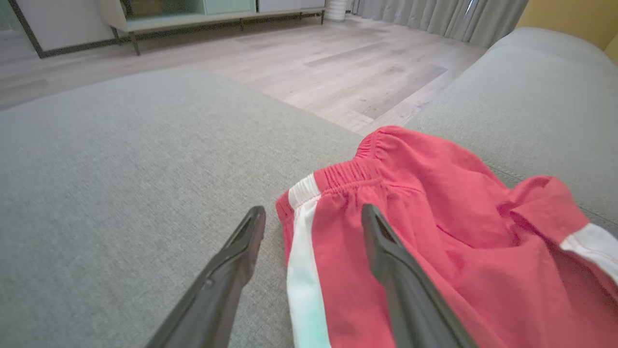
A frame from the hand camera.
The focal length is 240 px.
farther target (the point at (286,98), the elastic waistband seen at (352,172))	The point at (286,98)
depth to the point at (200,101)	0.320 m
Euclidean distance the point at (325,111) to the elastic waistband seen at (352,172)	1.037 m
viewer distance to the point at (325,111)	1.118 m
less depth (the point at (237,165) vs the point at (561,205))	The point at (561,205)
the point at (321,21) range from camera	2.536 m
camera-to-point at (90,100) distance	0.304 m
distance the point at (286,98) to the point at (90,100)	0.971 m
